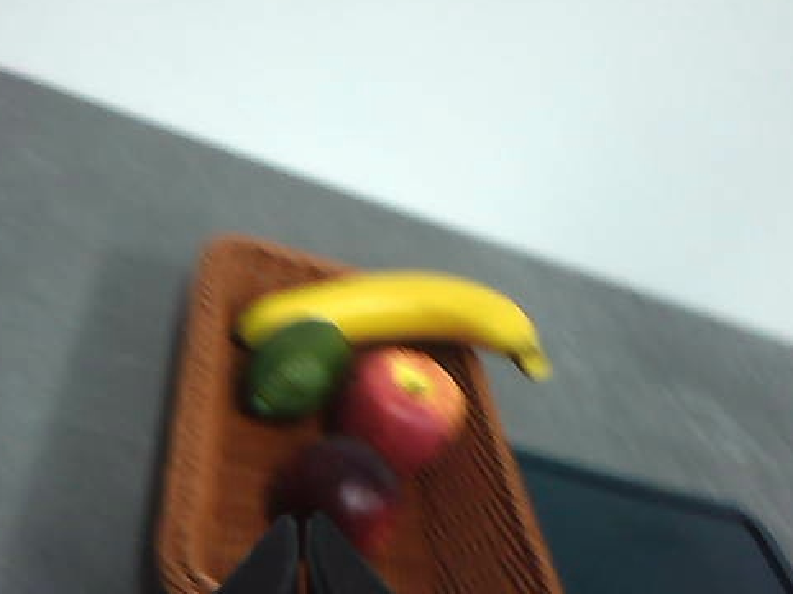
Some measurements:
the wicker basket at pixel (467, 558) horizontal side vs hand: right
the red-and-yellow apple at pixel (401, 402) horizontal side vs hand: right
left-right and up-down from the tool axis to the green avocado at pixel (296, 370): left by 0.5 cm, then down by 8.2 cm
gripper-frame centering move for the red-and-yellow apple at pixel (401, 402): right by 5.3 cm, then down by 9.4 cm
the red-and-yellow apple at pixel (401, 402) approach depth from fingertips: 26.7 cm
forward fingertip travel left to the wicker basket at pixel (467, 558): 23.2 cm
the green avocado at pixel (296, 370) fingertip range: 29.9 cm
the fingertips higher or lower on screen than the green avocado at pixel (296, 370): lower
